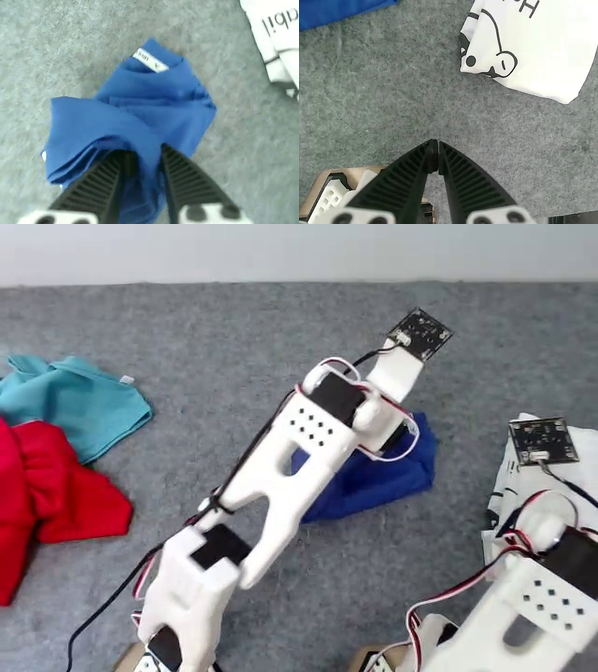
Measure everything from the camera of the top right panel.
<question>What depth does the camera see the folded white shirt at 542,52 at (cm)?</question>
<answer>The depth is 21.9 cm.</answer>
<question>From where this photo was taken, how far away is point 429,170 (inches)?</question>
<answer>Looks like 4.9 in.</answer>
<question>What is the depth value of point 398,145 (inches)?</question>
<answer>Approximately 9.5 in.</answer>
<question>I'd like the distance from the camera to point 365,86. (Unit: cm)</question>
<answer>Somewhere near 22.3 cm.</answer>
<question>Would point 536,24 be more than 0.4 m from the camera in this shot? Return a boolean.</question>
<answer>False</answer>
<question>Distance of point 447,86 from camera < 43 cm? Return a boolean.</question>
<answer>True</answer>
